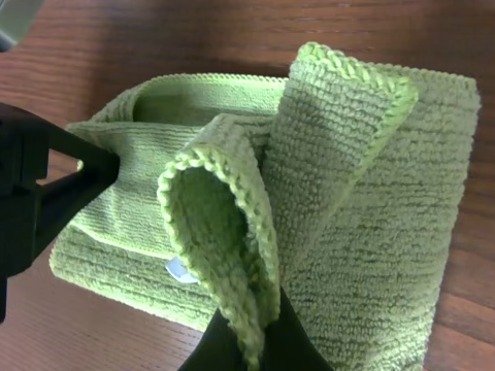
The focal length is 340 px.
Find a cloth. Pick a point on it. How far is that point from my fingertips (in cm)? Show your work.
Where the fingertips would meet: pixel (248, 306), depth ≈ 9.5 cm
Cloth: pixel (301, 200), depth ≈ 10.0 cm
Forward = object depth - fingertip depth = 10.0 - 9.5 = 0.5 cm
Right of the fingertips ≈ 1.6 cm
Down from the fingertips ≈ -3.0 cm
Distance = √(forward² + right² + down²) = √(0.5² + 1.6² + (-3.0)²) = 3.4 cm
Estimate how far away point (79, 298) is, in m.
0.21
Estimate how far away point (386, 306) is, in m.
0.12
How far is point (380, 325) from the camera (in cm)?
12.2
